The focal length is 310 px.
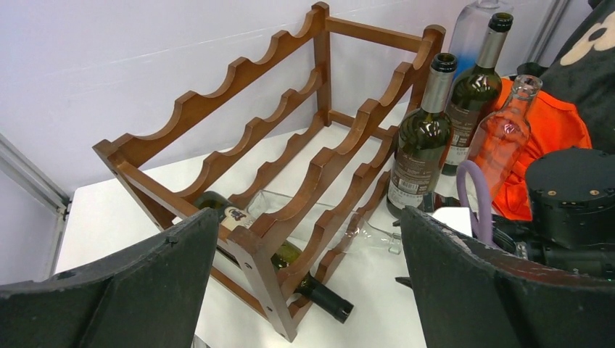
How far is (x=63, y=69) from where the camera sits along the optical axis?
1.654ft

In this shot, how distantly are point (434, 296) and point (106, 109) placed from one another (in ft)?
2.13

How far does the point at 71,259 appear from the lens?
54.5 cm

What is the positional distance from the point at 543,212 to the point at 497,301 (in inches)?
7.81

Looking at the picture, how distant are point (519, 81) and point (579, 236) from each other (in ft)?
0.77

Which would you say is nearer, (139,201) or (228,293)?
(139,201)

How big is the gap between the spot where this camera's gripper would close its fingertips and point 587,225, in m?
0.20

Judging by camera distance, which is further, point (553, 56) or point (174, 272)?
point (553, 56)

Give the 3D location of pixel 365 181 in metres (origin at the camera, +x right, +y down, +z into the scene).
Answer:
(0.076, 0.010, 0.446)

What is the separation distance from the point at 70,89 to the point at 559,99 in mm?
861

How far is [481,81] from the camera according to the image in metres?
0.47

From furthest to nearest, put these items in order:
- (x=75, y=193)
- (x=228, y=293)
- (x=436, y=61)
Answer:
(x=75, y=193)
(x=228, y=293)
(x=436, y=61)

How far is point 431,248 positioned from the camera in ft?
0.37

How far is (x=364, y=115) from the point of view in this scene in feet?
1.15

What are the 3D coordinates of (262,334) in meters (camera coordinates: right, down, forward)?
(-0.072, 0.229, 0.447)

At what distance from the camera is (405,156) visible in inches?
17.61

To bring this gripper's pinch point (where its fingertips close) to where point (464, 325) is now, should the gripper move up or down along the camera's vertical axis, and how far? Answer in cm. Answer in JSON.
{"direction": "down", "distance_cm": 2.4}

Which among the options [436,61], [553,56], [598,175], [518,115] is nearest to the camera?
[598,175]

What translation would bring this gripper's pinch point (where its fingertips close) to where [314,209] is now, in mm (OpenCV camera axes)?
(6, 45, 434)

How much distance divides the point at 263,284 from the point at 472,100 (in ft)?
1.38

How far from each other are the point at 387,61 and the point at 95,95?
0.59 metres

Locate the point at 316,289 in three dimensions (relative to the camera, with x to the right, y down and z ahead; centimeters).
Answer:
(0.6, 16.1, 43.8)

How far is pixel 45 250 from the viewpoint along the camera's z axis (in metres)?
0.59

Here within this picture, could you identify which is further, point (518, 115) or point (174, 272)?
point (518, 115)

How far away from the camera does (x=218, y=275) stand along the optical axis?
485 mm

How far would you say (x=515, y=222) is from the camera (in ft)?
0.93

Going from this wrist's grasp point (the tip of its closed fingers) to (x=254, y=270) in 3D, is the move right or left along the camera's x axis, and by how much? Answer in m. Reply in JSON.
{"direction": "left", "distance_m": 0.048}
